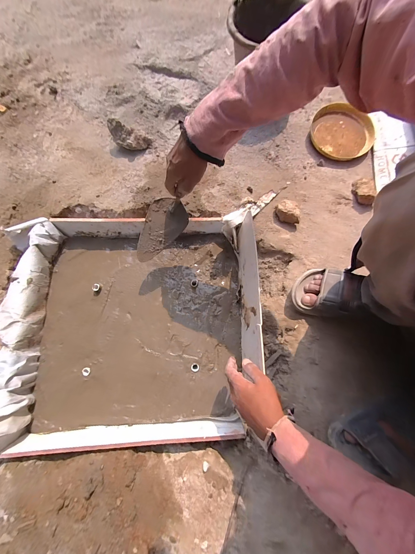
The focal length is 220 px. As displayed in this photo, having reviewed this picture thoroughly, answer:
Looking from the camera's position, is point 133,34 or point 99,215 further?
point 133,34

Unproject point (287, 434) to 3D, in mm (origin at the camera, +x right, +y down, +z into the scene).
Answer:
(107, 210, 288)

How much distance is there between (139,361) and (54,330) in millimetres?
238

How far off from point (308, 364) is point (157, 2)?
136.0 cm

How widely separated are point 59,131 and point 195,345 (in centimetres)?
75.2

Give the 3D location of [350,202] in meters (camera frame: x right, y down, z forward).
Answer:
(0.387, -0.200, 0.583)

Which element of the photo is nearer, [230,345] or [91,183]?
[230,345]

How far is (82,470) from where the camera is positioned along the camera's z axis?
432mm

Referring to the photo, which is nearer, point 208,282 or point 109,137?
point 208,282

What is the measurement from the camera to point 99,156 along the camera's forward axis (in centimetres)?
63.0

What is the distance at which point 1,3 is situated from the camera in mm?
820

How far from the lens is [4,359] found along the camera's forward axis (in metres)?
0.464

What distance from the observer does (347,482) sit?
0.805 ft

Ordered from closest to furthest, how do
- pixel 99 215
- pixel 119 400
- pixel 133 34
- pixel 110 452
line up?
pixel 110 452 → pixel 119 400 → pixel 99 215 → pixel 133 34

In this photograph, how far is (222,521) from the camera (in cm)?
40.6

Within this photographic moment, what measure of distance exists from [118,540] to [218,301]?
1.603 feet

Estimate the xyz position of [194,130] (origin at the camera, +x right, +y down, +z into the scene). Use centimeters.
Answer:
(-1.9, -21.7, 31.9)

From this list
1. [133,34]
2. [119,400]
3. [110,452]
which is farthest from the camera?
[133,34]

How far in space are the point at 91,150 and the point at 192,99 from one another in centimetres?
34.7

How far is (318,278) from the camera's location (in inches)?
19.81

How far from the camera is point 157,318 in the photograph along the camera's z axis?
0.547 metres

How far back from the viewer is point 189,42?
754mm

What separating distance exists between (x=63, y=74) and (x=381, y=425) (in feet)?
4.215
